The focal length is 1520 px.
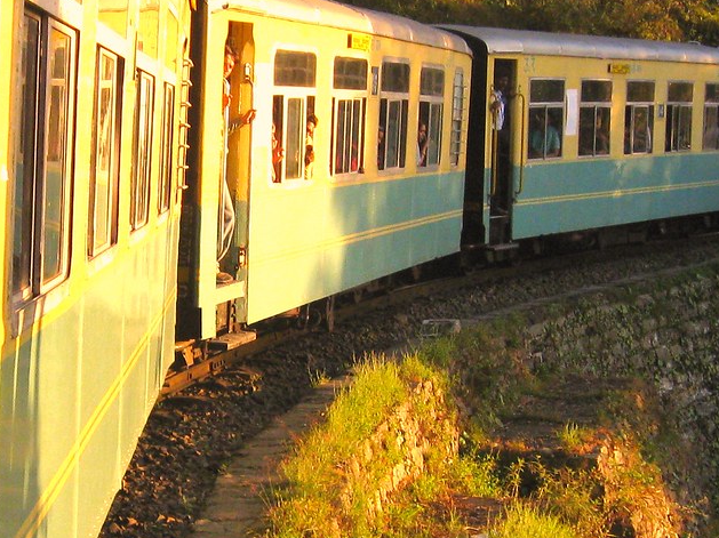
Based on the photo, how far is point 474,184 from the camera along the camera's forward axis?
1647cm

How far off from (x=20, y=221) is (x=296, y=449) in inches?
195

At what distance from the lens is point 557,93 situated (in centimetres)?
1691

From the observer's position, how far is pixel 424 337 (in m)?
11.8

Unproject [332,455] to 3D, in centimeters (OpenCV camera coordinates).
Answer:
(-14, 96, 785)

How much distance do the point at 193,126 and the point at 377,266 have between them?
13.1 feet

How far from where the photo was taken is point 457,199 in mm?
15715

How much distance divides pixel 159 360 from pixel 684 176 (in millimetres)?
13155

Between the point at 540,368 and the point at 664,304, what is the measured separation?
352 centimetres

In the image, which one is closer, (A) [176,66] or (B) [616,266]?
(A) [176,66]

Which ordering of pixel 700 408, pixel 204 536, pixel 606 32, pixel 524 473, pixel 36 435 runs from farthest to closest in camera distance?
pixel 606 32 → pixel 700 408 → pixel 524 473 → pixel 204 536 → pixel 36 435

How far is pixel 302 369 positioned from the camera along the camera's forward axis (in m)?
10.9

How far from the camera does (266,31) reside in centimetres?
1014

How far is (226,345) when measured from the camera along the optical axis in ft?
33.1

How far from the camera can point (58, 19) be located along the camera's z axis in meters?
3.46

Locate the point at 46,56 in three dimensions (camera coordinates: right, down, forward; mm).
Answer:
(-689, -468, 3331)

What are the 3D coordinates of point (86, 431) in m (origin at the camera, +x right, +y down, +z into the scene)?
(-0.83, 0.49, 4.57)

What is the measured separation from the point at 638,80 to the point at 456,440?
8.88m

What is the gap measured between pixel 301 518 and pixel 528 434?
444 cm

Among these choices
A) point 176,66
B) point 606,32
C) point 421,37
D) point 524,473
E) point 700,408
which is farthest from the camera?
point 606,32

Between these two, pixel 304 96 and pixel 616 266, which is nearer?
pixel 304 96

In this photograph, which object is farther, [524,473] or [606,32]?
[606,32]

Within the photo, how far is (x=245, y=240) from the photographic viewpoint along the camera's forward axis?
10.2 meters
